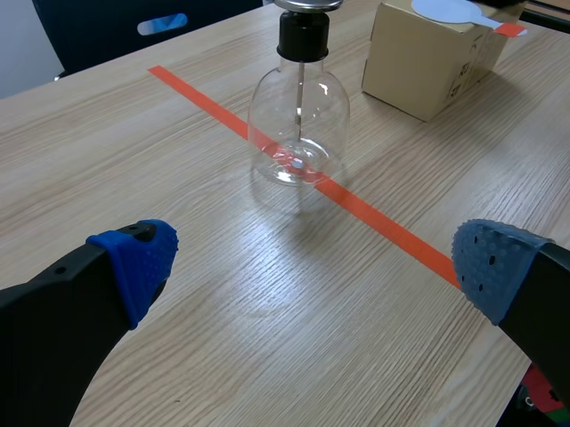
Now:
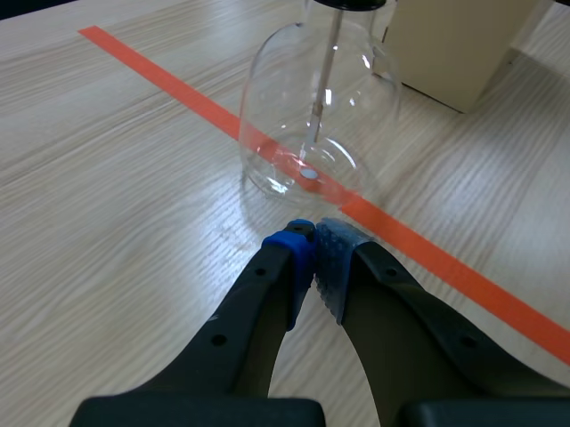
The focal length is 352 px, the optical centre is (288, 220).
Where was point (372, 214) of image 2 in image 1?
[338, 191]
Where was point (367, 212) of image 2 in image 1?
[334, 189]
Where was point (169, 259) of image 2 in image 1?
[201, 214]
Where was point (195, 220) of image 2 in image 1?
[218, 192]
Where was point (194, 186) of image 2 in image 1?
[220, 172]
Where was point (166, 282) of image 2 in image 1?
[197, 227]
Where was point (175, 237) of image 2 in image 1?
[205, 202]
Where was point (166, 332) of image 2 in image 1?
[196, 253]
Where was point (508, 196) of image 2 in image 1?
[445, 180]
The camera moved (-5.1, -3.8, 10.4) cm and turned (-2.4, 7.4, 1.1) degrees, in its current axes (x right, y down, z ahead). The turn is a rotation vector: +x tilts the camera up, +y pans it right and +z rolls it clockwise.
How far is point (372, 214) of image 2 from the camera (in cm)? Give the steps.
Match in image 1: (338, 191)
Lens distortion: small
With the camera's turn undone = (338, 191) rotated by (2.4, -7.4, -1.1) degrees = (292, 176)
Disparity in x = 292 - 372 = -80 px
Pixels from centre = 292 - 288 = 4 px
Depth = (focal length × move right - pixels from centre × move ahead) / disparity = (352 × (-5.1) - 4 × 10.4) / (-80) = (-1795.2 - 41.6) / (-80) = -1836.8 / (-80) = 23.0 cm
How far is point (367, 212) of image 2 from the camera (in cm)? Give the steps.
Match in image 1: (334, 189)
Lens distortion: small
With the camera's turn undone = (334, 189) rotated by (2.4, -7.4, -1.1) degrees = (288, 174)
Disparity in x = 288 - 367 = -79 px
Pixels from centre = 288 - 288 = 0 px
Depth = (focal length × move right - pixels from centre × move ahead) / disparity = (352 × (-5.1) - 0 × 10.4) / (-79) = (-1795.2 - 0) / (-79) = -1795.2 / (-79) = 22.7 cm
